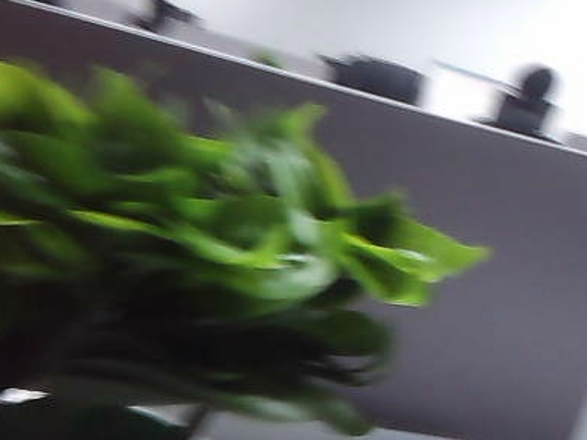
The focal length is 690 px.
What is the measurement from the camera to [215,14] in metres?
3.879

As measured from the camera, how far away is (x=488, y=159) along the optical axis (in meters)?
0.594

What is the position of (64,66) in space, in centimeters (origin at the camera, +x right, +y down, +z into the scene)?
(-17.1, -11.5, 54.3)

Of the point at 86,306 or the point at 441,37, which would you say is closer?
the point at 86,306

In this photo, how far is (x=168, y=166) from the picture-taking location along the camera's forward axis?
10.74 inches

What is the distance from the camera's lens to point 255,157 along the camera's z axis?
1.012 ft

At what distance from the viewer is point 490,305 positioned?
24.87 inches

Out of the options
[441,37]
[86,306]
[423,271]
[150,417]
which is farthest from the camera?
[441,37]

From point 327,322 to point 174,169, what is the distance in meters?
0.088

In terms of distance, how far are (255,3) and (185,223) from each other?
3.788 m

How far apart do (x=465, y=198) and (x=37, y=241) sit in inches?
17.27

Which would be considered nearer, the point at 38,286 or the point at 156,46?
the point at 38,286

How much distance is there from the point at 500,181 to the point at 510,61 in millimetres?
3403

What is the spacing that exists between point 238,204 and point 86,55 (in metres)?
0.328

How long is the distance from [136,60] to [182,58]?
3.4cm

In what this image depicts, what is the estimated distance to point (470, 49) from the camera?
376.0 centimetres

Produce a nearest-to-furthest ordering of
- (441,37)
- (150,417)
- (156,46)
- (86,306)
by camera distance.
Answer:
1. (86,306)
2. (150,417)
3. (156,46)
4. (441,37)

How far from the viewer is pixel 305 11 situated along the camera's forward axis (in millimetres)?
3818

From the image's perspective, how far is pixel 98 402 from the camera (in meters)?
0.263

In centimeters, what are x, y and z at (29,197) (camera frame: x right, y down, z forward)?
(-8.5, -0.7, 23.5)

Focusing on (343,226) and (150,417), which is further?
(150,417)

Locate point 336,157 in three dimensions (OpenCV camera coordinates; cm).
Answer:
(3.6, -5.2, 57.6)

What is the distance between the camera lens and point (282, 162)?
31.2 centimetres
